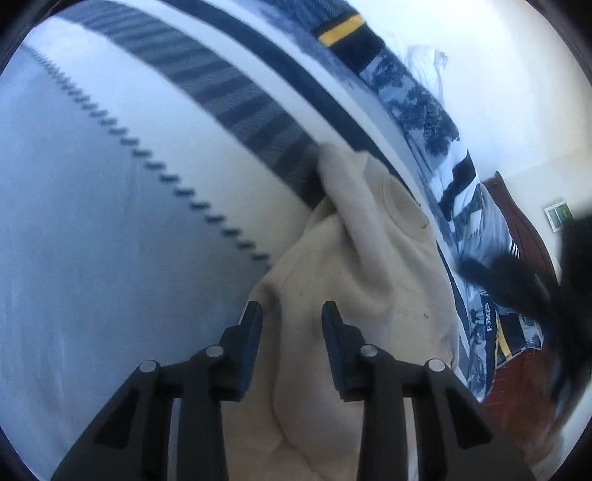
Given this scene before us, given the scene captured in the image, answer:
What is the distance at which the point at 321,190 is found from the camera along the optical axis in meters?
0.223

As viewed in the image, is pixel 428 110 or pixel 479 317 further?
pixel 479 317

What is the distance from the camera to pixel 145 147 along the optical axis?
0.381 feet

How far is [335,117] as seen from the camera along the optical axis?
29.9cm

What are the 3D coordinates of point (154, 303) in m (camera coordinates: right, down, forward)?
(-0.074, 0.030, 0.102)

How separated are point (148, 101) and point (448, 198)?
84.6 cm

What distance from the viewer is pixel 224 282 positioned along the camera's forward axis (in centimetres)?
13.3

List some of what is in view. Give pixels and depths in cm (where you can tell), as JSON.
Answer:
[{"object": "white bedspread", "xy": [92, 239]}, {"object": "beige sweatshirt", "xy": [373, 236]}, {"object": "navy patterned blanket", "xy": [414, 104], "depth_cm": 52.3}]

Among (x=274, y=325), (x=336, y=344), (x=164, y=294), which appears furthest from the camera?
(x=274, y=325)

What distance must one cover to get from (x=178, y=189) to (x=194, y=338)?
9.1 cm

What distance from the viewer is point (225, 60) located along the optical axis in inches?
7.25

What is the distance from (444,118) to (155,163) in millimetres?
830

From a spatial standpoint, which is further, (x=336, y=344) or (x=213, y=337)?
(x=213, y=337)

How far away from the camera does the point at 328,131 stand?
26.9cm

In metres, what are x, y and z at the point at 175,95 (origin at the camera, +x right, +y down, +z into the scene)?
(-0.098, -0.125, 0.137)

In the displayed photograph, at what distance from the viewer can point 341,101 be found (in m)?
0.340

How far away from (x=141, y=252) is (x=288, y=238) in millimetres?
108

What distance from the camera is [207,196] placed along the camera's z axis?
14.0 centimetres
